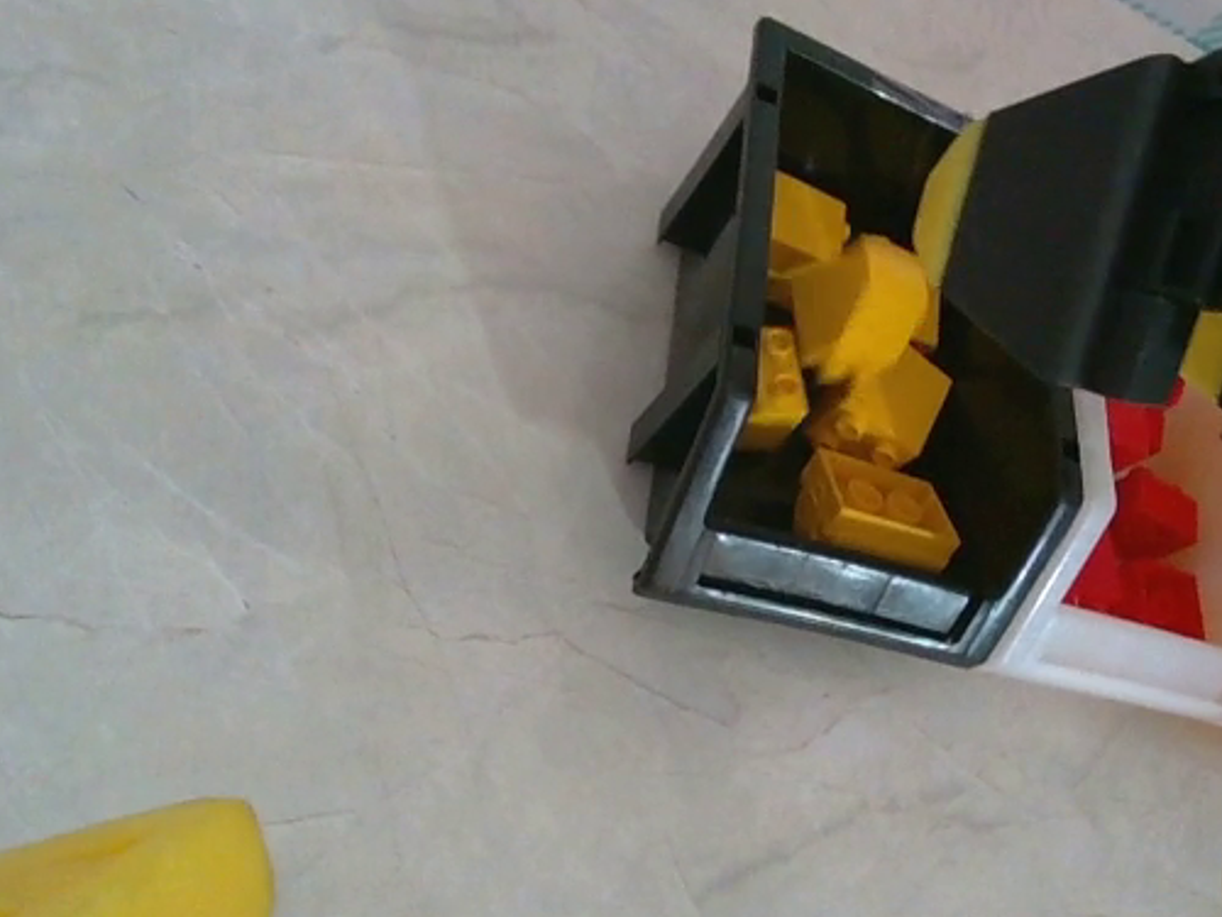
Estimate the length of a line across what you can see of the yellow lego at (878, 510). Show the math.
Actual size ≈ 5.1 cm
Opposite edges: (803, 489), (956, 533)
Size in pixels = √((956 − 803)² + (533 − 489)²) = 159 px
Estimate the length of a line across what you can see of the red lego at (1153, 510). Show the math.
Actual size ≈ 3.2 cm
Opposite edges: (1153, 475), (1153, 556)
Size in pixels = 556 − 475 = 81 px
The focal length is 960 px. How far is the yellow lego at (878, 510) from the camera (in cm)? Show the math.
Depth = focal length × actual size ÷ size in pixels = 960 × 5.1 ÷ 159 = 30.8 cm
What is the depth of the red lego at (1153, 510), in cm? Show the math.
Depth = focal length × actual size ÷ size in pixels = 960 × 3.2 ÷ 81 = 37.9 cm
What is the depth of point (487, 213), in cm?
32.4
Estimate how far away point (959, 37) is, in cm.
49.3
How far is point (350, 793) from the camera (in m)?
0.24
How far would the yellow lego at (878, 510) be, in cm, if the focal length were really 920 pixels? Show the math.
Depth = focal length × actual size ÷ size in pixels = 920 × 5.1 ÷ 159 = 29.5 cm
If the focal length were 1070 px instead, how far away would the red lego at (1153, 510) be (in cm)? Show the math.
Depth = focal length × actual size ÷ size in pixels = 1070 × 3.2 ÷ 81 = 42.3 cm
